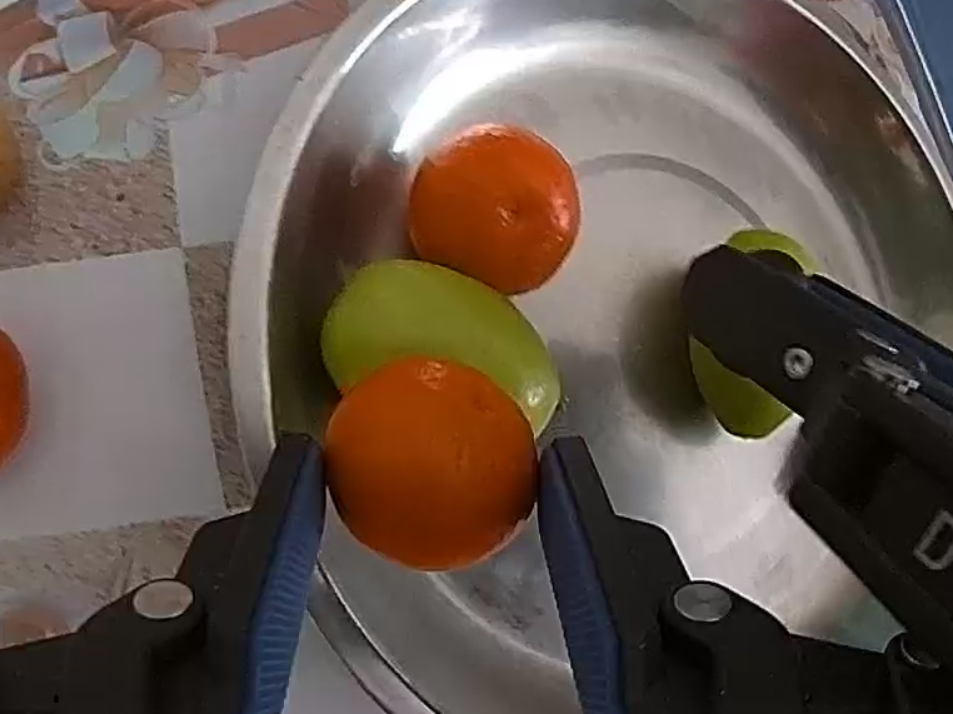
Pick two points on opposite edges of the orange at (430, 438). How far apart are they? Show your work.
Actual size ≈ 3.5 cm
Endpoints: (430, 359), (430, 569)
Apparent size = 569 - 359 = 210 px
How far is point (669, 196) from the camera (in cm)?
21.5
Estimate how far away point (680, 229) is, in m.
0.21
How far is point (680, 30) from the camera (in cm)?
21.8
